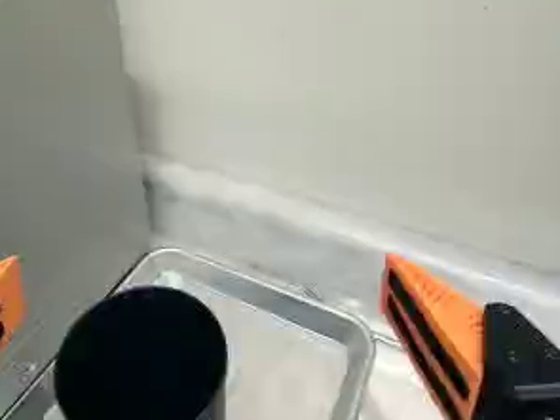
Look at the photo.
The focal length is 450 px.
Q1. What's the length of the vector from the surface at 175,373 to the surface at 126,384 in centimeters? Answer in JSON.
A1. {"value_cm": 3.1}

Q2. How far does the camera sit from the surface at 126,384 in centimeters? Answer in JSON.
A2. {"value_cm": 28.0}

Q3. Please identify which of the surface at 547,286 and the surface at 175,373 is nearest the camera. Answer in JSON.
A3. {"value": "surface at 175,373"}

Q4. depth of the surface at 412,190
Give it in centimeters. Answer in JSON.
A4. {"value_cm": 40.3}

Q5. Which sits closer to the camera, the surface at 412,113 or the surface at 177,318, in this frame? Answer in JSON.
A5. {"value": "surface at 177,318"}

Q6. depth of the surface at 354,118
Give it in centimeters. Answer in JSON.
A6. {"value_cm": 37.9}

